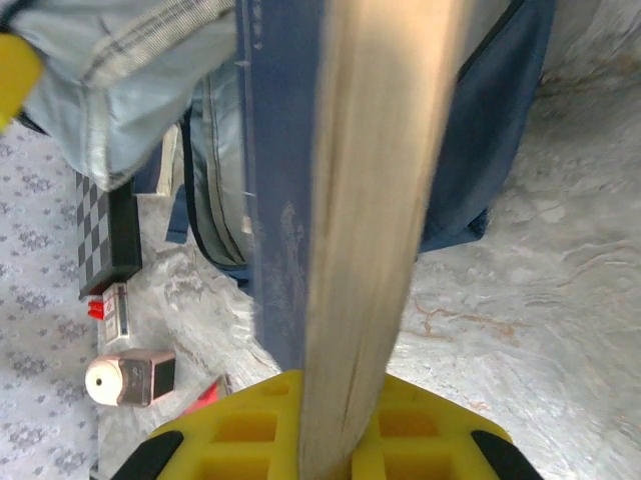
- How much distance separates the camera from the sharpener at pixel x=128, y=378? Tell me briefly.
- Around 45.2 cm.
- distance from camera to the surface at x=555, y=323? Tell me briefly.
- Maybe 20.6 cm.
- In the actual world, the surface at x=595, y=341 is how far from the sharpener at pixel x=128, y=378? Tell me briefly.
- ~45.8 cm
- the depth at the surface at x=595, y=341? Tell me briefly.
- Estimated at 19.3 cm.
